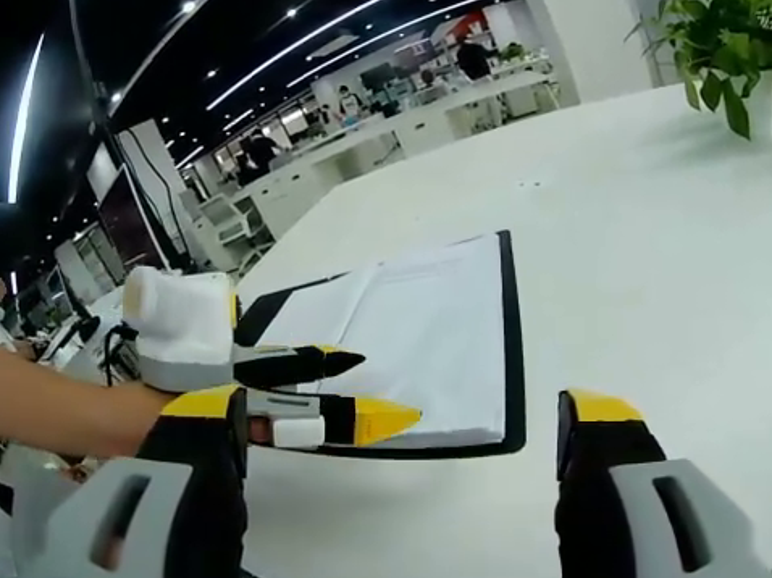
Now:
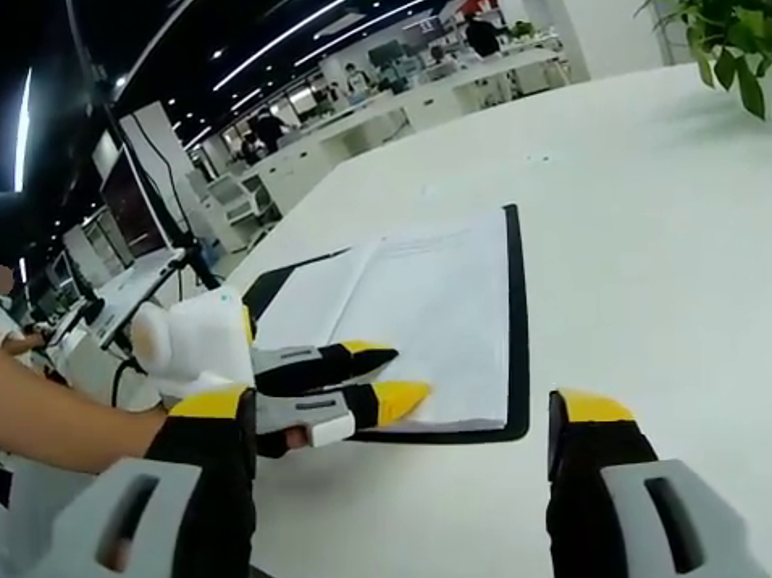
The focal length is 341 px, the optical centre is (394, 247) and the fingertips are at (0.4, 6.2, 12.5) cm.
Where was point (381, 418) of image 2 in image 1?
[385, 436]
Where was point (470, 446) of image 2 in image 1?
[469, 460]
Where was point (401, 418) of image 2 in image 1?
[403, 436]
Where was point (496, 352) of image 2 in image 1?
[493, 372]
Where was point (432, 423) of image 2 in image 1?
[432, 440]
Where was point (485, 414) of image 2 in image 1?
[484, 429]
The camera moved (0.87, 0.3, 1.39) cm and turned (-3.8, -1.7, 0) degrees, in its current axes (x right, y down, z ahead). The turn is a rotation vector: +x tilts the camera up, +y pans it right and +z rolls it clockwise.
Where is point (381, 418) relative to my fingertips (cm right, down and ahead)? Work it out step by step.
Same point in image 1: (385, 436)
Lens distortion: significant, but it mostly cancels in the depth
Without the rotation = (385, 436) rotated by (3.8, 1.7, 0) degrees = (395, 407)
Parallax in x = 395 - 381 = 14 px
Pixels from centre = 395 - 394 = 1 px
Depth = (focal length * move right - pixels from centre * move ahead) / parallax = (341 * 0.87 - 1 * 1.39) / 14 = (296.67 - 1.39) / 14 = 295.28 / 14 = 21.1 cm
Right of the camera ≈ -0.9 cm
Down from the camera ≈ 11.6 cm
Offset = (right, down, depth) - fingertips = (-0.9, 11.6, 21.1) - (0.4, 6.2, 12.5) = (-1.3, 5.4, 8.6) cm
If I closed now, would that point be between the fingertips? no
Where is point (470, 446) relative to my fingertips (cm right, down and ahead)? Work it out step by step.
Same point in image 1: (469, 460)
Lens distortion: too large to triangulate
Depth ≈ 19.8 cm
Right of the camera ≈ 5.1 cm
Down from the camera ≈ 13.4 cm
Offset = (right, down, depth) - fingertips = (5.1, 13.4, 19.8) - (0.4, 6.2, 12.5) = (4.7, 7.2, 7.3) cm
If I closed now, would that point be between the fingertips? no
